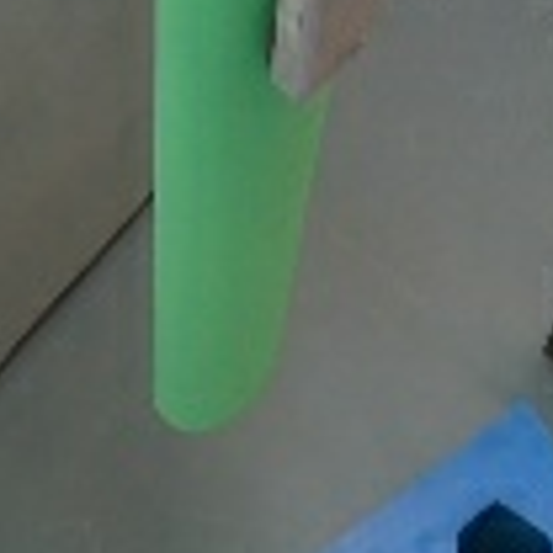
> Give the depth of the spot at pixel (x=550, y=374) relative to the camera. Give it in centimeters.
46.2 cm
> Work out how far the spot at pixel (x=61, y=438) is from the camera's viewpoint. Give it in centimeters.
42.9 cm
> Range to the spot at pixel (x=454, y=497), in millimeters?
377 mm
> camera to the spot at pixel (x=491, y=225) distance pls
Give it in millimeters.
501 mm
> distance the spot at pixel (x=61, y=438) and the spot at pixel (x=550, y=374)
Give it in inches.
10.1 in
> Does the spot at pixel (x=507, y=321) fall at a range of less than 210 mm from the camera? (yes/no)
no
